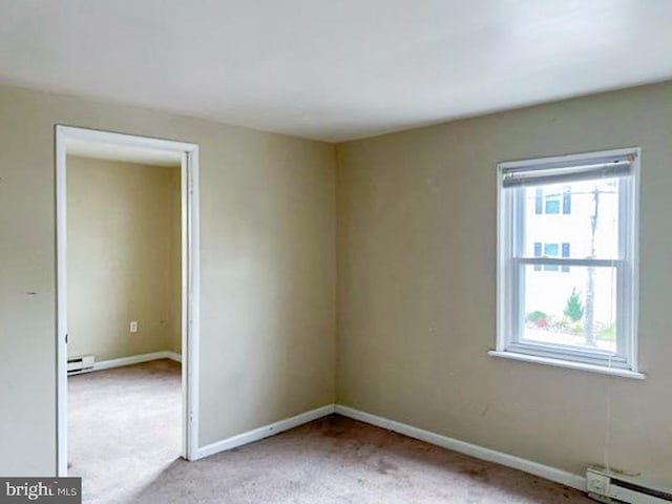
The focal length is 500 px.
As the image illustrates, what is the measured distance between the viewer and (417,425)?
12.5 feet

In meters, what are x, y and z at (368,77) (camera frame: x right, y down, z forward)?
(0.16, -0.88, 2.54)

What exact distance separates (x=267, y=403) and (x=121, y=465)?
1.08 m

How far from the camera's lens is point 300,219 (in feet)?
13.5

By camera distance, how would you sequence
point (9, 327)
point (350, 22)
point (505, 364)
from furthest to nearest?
point (505, 364) → point (9, 327) → point (350, 22)

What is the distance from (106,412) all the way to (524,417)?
339 centimetres

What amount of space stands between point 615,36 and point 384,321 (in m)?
2.56

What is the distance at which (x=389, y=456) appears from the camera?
349 centimetres

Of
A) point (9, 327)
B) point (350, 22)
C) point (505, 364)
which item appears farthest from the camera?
point (505, 364)

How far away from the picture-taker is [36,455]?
9.12ft

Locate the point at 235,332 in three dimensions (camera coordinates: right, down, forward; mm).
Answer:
(-736, 590, 3693)

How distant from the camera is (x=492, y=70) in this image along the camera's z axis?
8.07ft

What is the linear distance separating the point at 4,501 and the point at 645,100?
4045mm

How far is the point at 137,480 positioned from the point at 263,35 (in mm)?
2724

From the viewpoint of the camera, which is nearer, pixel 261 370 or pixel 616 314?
pixel 616 314

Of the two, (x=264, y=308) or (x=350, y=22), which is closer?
(x=350, y=22)

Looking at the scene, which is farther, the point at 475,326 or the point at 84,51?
the point at 475,326

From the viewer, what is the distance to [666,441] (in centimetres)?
269

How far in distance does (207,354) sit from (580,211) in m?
2.61

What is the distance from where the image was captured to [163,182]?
6230 millimetres

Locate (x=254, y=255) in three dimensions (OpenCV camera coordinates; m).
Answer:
(-0.61, 0.03, 3.80)

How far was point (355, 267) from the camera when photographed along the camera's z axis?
4.22 meters

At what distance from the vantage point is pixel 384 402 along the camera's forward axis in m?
4.04
